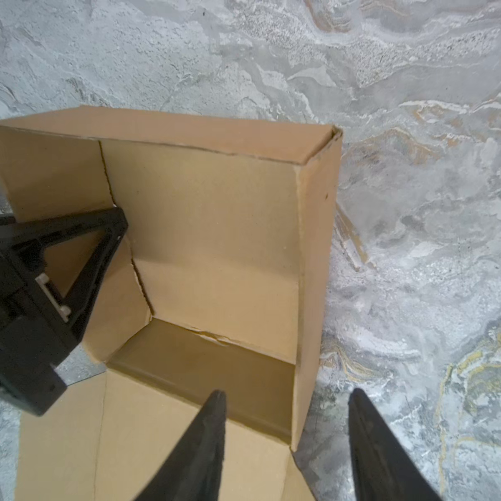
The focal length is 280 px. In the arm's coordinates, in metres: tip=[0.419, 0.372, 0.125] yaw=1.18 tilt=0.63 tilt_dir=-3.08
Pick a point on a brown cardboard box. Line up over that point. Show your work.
Brown cardboard box: at (206, 317)
Where the gripper would land: (308, 367)
Error right in the picture ≈ -0.088 m
Error up in the picture ≈ 0.010 m
Picture right, in the arm's axes = (cos(yaw), sin(yaw)) = (cos(1.18), sin(1.18)) = (0.381, 0.925)
Picture up, in the arm's axes = (-sin(yaw), cos(yaw)) = (-0.925, 0.381)
Move = error right × picture right + error up × picture up = -0.088 × (0.381, 0.925) + 0.010 × (-0.925, 0.381) = (-0.043, -0.078) m
Target = tip + move = (0.419, 0.372) + (-0.043, -0.078) = (0.376, 0.294) m
Length of the move = √((-0.043)² + (-0.078)²) = 0.089 m
Already lined up (within 0.02 m)? 0.089 ≥ 0.02, so no
